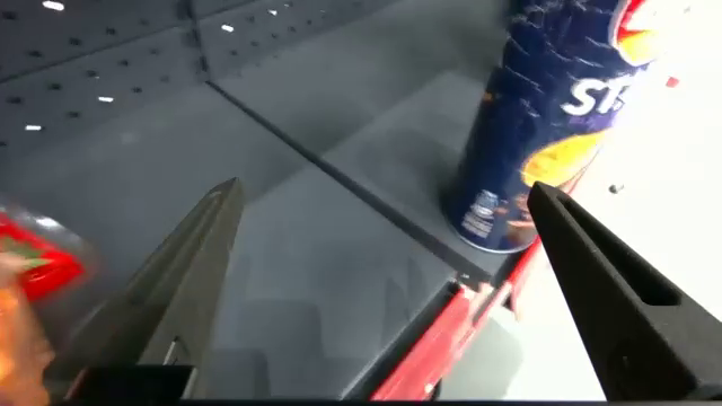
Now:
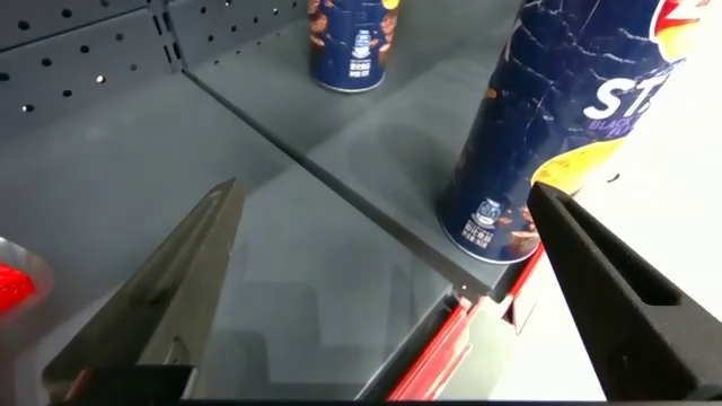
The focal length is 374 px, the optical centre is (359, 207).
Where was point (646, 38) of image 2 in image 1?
[611, 46]
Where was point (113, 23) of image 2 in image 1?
[149, 39]
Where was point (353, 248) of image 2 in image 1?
[364, 238]
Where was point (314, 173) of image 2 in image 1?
[328, 172]
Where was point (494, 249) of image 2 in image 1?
[494, 239]
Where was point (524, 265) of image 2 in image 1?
[521, 254]
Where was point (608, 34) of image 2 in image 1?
[579, 43]
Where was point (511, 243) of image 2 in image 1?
[509, 232]
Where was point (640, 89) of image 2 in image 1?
[610, 89]
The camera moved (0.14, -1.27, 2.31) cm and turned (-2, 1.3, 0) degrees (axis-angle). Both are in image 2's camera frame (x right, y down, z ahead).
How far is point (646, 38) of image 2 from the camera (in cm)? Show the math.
Match in image 1: (611, 46)
Lens distortion: small
With the camera's turn undone = (611, 46) rotated by (2, -1.3, 0) degrees = (603, 33)
Shift in x = 603 - 646 = -43 px
Pixels from centre = 603 - 359 = 244 px
Depth = (focal length × move right - pixels from centre × move ahead) / shift = (374 × 0.14 - 244 × 2.31) / (-43) = (52.36 - 563.64) / (-43) = -511.28 / (-43) = 11.9 cm
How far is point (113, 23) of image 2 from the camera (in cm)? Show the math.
Match in image 1: (149, 39)
Lens distortion: small
With the camera's turn undone = (149, 39) rotated by (2, -1.3, 0) degrees = (134, 21)
Shift in x = 134 - 113 = 21 px
Pixels from centre = 134 - 359 = -225 px
Depth = (focal length × move right - pixels from centre × move ahead) / shift = (374 × 0.14 - (-225) × 2.31) / 21 = (52.36 - (-519.75)) / 21 = 572.11 / 21 = 27.2 cm
